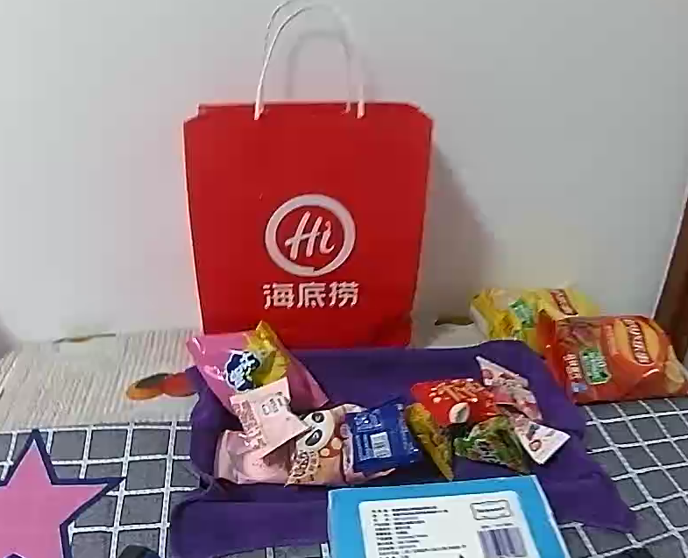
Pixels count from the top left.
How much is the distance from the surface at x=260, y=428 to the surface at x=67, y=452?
roughly 0.198 meters
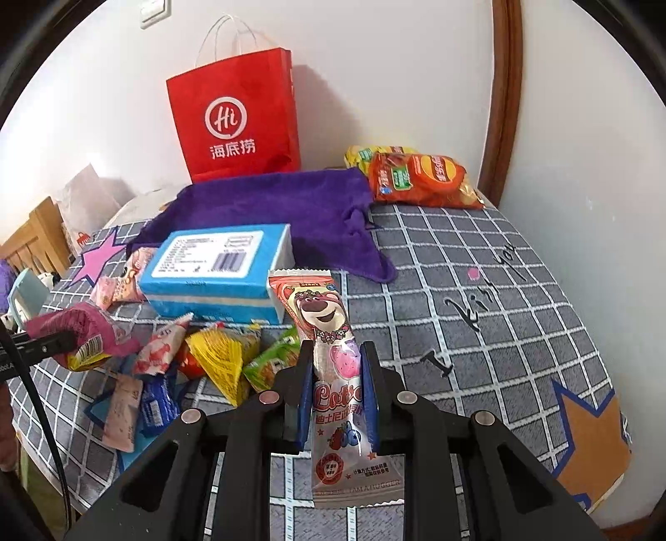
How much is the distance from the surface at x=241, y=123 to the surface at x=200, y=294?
roughly 0.336 meters
